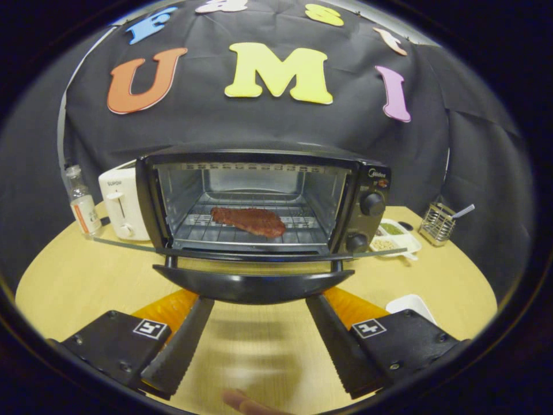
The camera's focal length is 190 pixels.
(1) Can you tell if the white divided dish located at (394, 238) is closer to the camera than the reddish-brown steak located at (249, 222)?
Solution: No
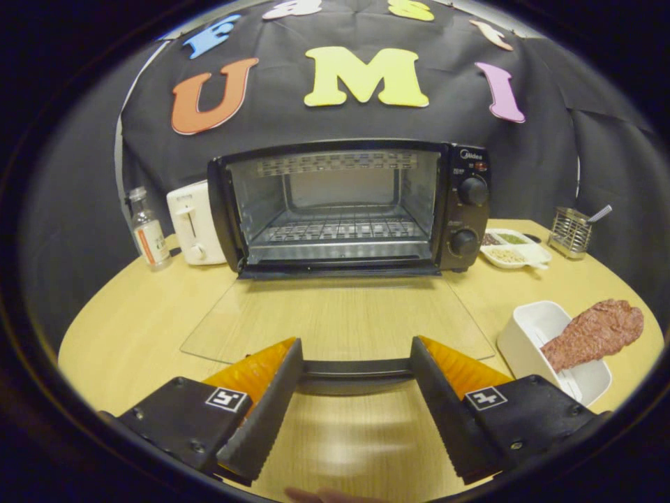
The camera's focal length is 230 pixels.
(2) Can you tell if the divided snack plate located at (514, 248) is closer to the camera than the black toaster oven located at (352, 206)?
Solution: Yes
